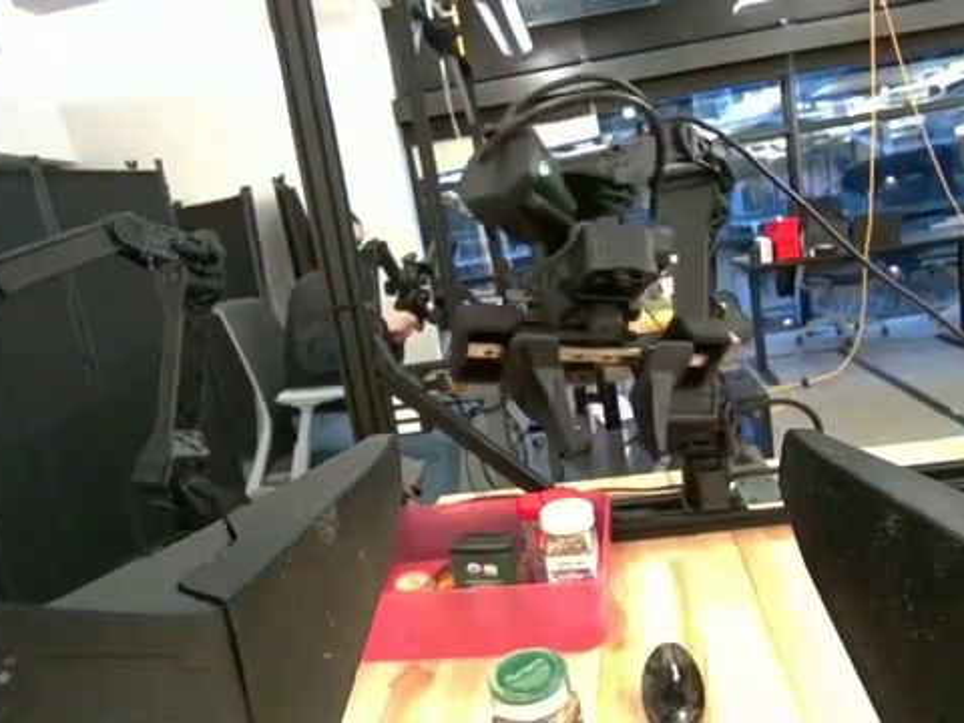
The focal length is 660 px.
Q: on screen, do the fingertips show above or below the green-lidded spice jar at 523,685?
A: above
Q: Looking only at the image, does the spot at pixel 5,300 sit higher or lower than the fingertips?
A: higher
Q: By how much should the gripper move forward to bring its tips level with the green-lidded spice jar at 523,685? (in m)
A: 0.169 m
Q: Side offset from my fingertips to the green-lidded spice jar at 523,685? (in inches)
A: 0.9 in to the left
